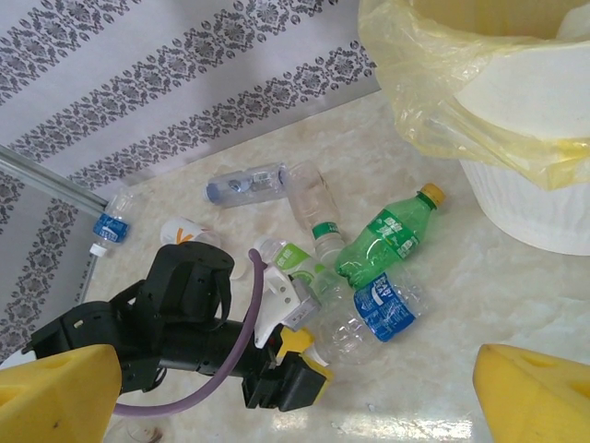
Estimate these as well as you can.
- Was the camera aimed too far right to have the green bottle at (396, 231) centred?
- No
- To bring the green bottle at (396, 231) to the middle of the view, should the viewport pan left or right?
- Right
